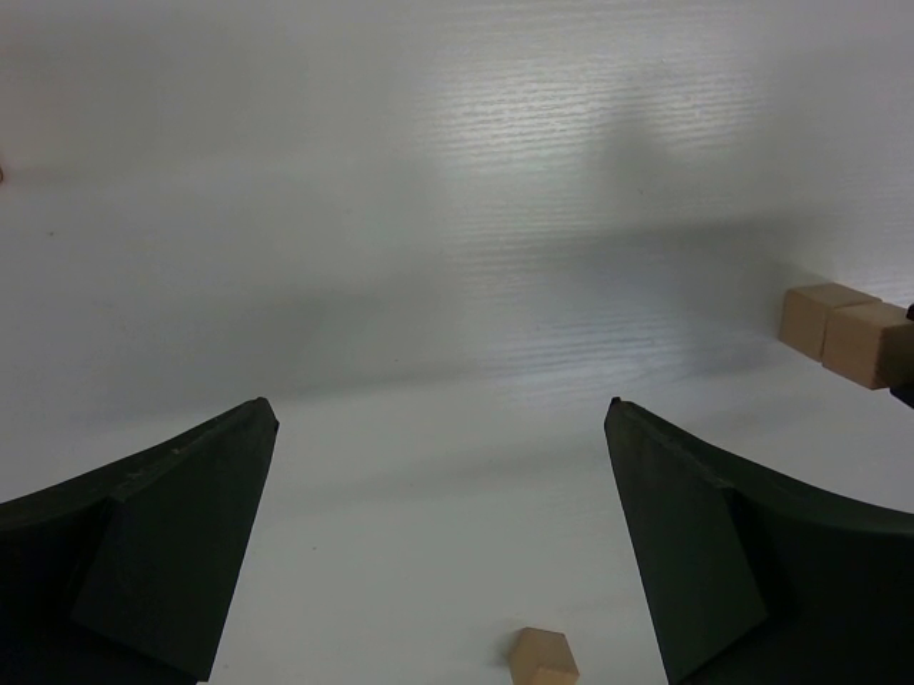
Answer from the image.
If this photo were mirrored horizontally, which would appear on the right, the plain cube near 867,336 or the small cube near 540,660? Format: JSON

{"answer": "the small cube"}

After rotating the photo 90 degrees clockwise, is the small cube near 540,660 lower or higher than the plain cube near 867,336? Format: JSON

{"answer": "higher"}

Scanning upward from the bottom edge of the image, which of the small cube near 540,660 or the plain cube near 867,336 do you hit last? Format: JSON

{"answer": "the plain cube"}

